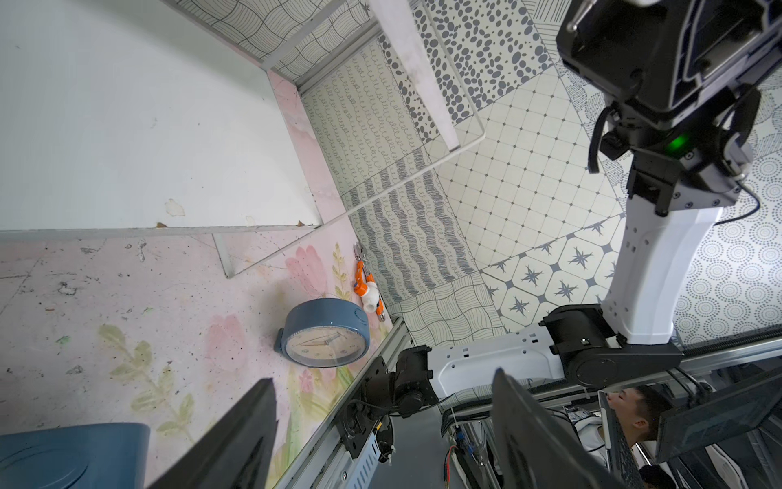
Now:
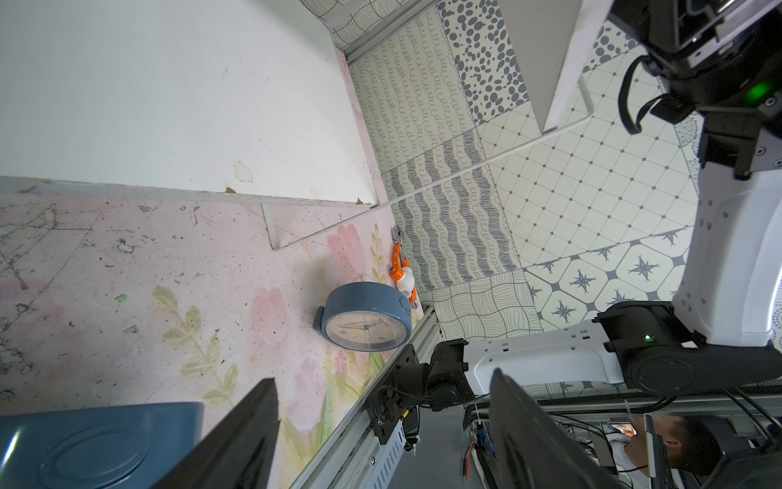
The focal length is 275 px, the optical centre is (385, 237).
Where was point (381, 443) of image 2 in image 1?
[353, 457]
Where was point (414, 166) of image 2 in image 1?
[371, 185]
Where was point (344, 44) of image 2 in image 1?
[295, 76]
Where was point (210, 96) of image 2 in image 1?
[139, 145]
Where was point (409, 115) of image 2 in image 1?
[362, 138]
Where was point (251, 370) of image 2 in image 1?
[209, 398]
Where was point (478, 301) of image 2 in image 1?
[443, 306]
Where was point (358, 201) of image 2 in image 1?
[299, 223]
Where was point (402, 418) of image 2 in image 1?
[375, 430]
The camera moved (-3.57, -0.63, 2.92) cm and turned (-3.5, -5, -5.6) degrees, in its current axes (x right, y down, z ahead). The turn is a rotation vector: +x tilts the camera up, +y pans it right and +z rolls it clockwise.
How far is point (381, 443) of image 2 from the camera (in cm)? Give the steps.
In image 1: (353, 457)
Lens distortion: small, but non-square pixels can throw off triangulation
Depth by eye ≈ 42.5 cm
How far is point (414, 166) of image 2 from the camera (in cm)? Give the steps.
In image 1: (371, 185)
Lens distortion: small
Without the rotation = (371, 185) rotated by (3.5, 5, 5.6) degrees = (401, 167)
Disparity in x = 401 - 414 = -13 px
Pixels from centre = 401 - 385 = 16 px
Depth = (focal length × move right - pixels from centre × move ahead) / disparity = (275 × (-3.57) - 16 × 2.92) / (-13) = (-981.75 - 46.72) / (-13) = -1028.47 / (-13) = 79.1 cm
